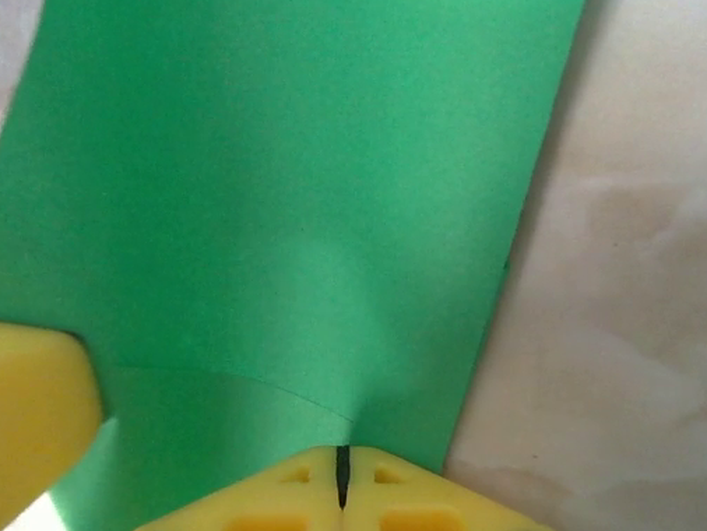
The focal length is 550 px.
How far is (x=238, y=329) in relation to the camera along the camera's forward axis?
9.0 centimetres

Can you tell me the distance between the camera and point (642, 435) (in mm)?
67

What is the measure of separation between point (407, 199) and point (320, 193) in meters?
0.014

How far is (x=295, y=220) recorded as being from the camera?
0.086 meters

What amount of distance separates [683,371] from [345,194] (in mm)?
48

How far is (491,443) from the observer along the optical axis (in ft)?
0.260

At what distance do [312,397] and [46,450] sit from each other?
0.133 feet

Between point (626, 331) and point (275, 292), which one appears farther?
point (275, 292)

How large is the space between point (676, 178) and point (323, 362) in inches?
2.19

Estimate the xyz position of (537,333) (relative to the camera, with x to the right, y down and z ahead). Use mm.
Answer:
(24, 9, 73)

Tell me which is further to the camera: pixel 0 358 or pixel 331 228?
pixel 331 228

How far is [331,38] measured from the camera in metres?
0.077

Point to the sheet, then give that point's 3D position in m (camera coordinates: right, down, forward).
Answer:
(302, 137), at (-0.008, -0.019, 0.082)

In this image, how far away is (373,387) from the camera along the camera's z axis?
86 mm

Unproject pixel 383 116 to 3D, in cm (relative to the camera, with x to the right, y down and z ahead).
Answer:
(0.4, -2.0, 7.6)

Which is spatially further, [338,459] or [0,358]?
[338,459]

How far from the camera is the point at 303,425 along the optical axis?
0.094 metres

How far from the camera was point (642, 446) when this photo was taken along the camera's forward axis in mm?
67
